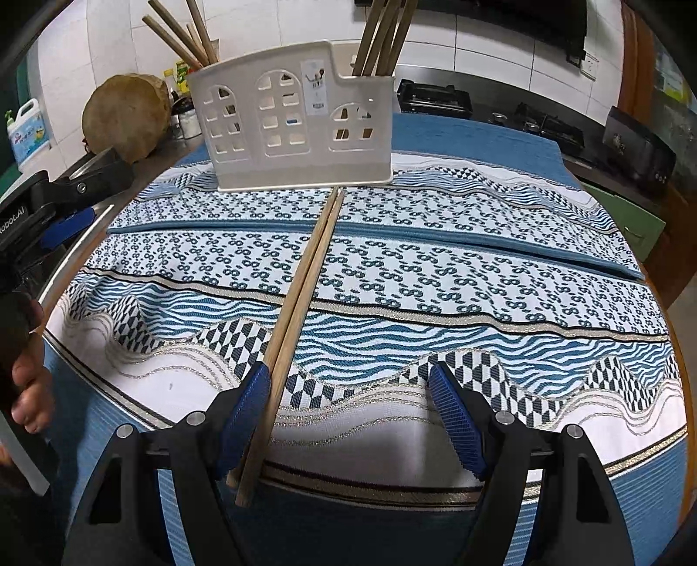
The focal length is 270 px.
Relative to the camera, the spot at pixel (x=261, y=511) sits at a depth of 9.0 centimeters.
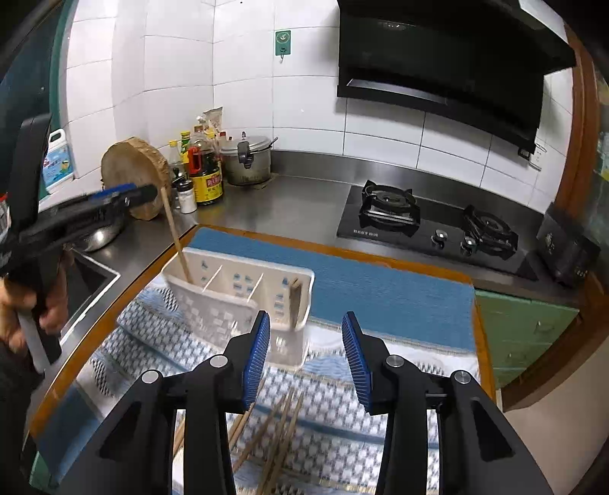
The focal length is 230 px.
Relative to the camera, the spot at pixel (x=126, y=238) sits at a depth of 61.9 centimeters.
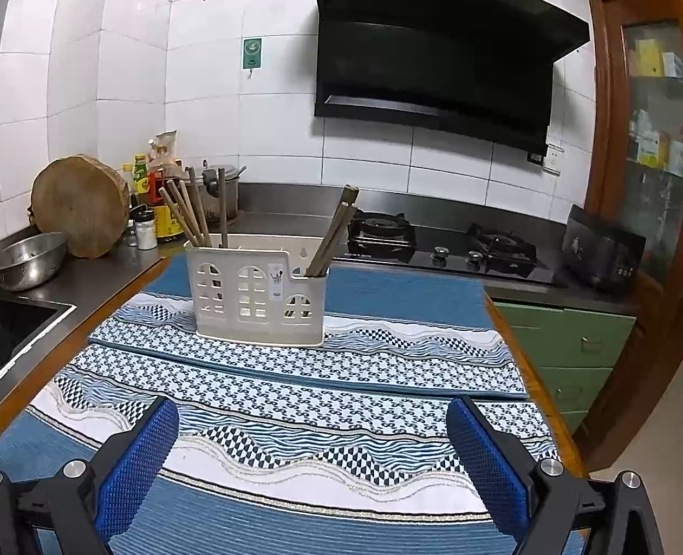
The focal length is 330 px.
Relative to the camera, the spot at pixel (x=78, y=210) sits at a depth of 70.0 centimeters.
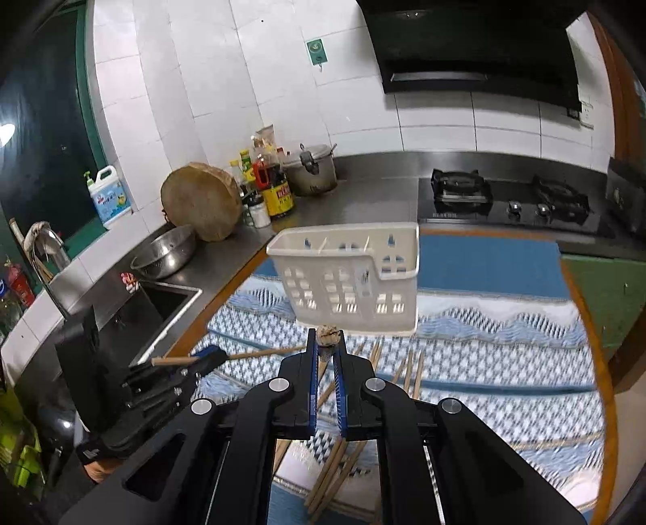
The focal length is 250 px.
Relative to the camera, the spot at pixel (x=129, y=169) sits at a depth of 70.8 centimeters.
